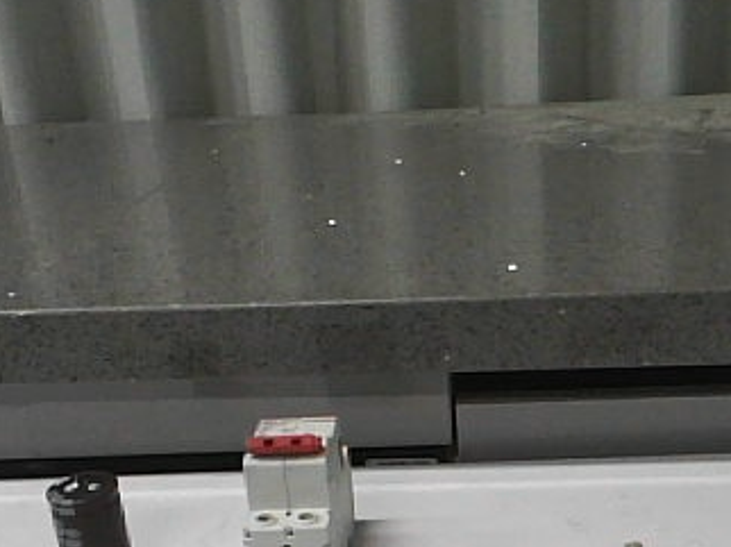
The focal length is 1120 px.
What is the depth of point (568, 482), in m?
0.568
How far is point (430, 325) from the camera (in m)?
0.545
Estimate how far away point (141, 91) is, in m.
1.083
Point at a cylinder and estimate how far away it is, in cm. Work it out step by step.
Position in the image: (87, 511)
Endpoints: (57, 538), (123, 524)
Size in pixels = sqrt((123 - 57)^2 + (538 - 524)^2) = 67 px
True size: about 2.8 cm
Depth = focal length * true size / size in pixels = 1120 * 2.8 / 67 = 46.8 cm
